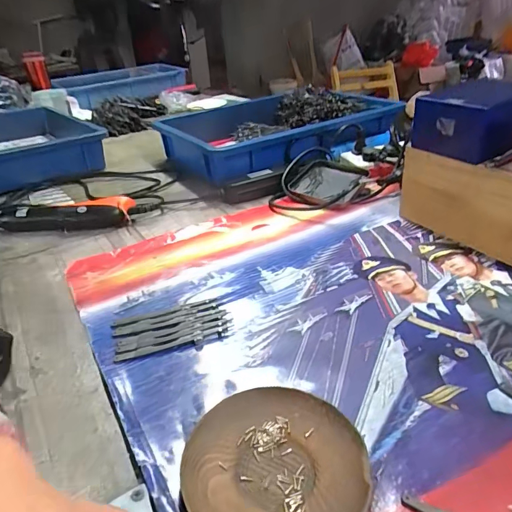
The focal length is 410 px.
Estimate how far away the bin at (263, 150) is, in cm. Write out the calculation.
Edges: (166, 157), (403, 108)
Actual size ≈ 47.7 cm
Size in the image = √((403 − 166)² + (157 − 108)²) = 242 px
Depth = focal length × actual size / size in the image = 410 × 47.7 / 242 = 80.8 cm
